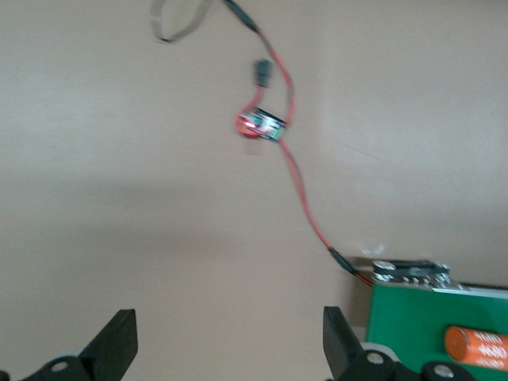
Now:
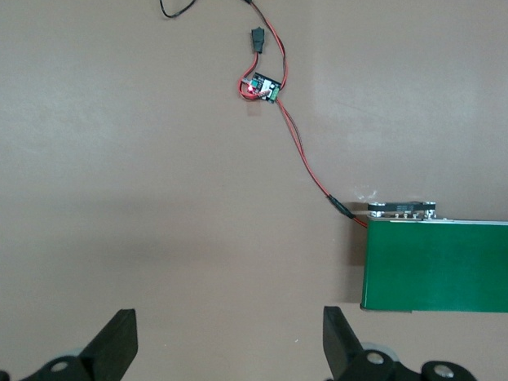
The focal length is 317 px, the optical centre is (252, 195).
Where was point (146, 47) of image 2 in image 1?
[138, 72]
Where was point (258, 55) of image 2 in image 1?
[261, 89]
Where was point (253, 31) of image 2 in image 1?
[257, 62]
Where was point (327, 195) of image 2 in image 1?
[328, 247]
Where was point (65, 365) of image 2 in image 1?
on the gripper
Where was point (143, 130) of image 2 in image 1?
[129, 162]
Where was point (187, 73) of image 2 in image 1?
[182, 104]
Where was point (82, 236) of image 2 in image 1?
[53, 274]
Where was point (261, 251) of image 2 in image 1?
[251, 304]
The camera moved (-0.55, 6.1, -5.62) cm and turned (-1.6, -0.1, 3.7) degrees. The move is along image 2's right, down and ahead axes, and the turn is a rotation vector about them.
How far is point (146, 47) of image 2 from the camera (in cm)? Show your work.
Match in image 1: (138, 72)
Lens distortion: small
Without the rotation = (138, 72) rotated by (1.6, 0.1, -3.7) degrees = (129, 70)
Parallax in y = 70 - 47 = 23 px
Pixels from centre = 70 - 195 = -125 px
Depth = (focal length × move down - pixels from centre × move ahead) / parallax = (317 × 6.1 - (-125) × (-5.62)) / 23 = (1933.7 - 702.5) / 23 = 1231.2 / 23 = 53.5 cm
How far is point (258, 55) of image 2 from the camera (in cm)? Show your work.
Match in image 1: (261, 89)
Lens distortion: small
Without the rotation = (261, 89) rotated by (1.6, 0.1, -3.7) degrees = (254, 79)
Parallax in y = 79 - 55 = 24 px
Pixels from centre = 79 - 195 = -116 px
Depth = (focal length × move down - pixels from centre × move ahead) / parallax = (317 × 6.1 - (-116) × (-5.62)) / 24 = (1933.7 - 651.92) / 24 = 1281.78 / 24 = 53.4 cm
